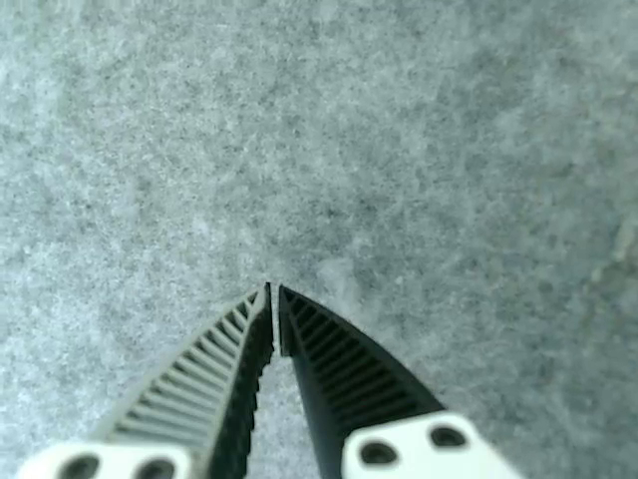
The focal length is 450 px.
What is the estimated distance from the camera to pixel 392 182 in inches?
5.59

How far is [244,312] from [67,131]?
0.308 feet

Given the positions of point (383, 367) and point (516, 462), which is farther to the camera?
point (516, 462)

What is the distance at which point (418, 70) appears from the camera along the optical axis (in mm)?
138

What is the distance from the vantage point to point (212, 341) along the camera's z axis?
0.105m

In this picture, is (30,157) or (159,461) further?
(30,157)

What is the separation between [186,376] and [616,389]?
12.9 centimetres

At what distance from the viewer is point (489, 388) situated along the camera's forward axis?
0.143m

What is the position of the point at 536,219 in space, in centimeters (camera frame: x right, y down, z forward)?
(6.7, -0.7, 13.8)

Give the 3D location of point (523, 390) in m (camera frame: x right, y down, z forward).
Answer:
(0.065, 0.047, 0.142)

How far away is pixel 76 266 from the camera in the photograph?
0.159m

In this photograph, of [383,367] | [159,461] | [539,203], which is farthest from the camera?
[539,203]

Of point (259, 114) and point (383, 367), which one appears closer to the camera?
point (383, 367)

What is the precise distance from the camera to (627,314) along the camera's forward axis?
13.6 centimetres

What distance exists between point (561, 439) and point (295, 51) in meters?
0.148

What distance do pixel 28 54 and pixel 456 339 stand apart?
0.173 m

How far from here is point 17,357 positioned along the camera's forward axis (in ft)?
0.540

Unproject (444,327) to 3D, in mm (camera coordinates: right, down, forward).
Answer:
(41, 27, 143)

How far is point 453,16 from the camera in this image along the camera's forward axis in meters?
0.136

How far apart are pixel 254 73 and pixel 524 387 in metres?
0.131

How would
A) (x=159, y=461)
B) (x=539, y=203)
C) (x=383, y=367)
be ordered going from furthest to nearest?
1. (x=539, y=203)
2. (x=383, y=367)
3. (x=159, y=461)

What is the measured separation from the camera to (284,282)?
0.149 meters
